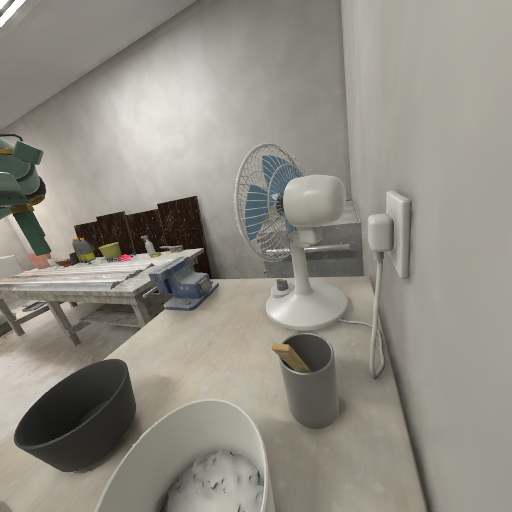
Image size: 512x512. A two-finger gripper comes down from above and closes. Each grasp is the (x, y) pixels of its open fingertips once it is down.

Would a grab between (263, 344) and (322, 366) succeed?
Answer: No

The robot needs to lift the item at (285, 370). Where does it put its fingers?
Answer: [[284, 391], [308, 325]]

